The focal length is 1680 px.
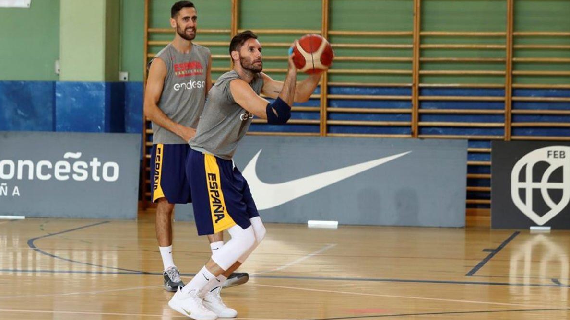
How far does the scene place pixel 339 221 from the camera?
16965mm

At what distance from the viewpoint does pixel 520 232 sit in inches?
641

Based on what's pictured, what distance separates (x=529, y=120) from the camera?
65.3 feet

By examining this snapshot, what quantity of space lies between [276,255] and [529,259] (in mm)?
1919

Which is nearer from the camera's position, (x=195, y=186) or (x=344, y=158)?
(x=195, y=186)

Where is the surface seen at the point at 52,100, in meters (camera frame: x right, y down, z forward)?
(-2.88, -0.73, 20.84)

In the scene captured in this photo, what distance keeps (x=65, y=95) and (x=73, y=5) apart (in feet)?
3.51

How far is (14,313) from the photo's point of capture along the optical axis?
8.21 meters

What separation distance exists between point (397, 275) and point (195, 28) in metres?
2.22

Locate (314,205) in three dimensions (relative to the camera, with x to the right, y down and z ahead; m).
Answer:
(0.30, 0.46, 16.99)

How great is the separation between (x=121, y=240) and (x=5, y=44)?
760cm

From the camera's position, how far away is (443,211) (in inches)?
662

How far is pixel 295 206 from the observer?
17.1m

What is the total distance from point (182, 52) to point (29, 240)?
13.9 feet

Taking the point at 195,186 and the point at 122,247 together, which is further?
the point at 122,247

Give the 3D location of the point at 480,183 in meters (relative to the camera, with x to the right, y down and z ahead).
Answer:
(2.32, 0.28, 19.97)

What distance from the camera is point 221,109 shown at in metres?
8.42

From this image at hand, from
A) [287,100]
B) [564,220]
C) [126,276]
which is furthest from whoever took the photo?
[564,220]

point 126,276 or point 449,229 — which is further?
point 449,229

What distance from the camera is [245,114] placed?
334 inches

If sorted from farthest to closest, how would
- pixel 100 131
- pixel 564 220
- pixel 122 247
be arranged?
pixel 100 131
pixel 564 220
pixel 122 247

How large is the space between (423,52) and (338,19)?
44.0 inches

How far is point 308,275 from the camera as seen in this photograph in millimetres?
10949
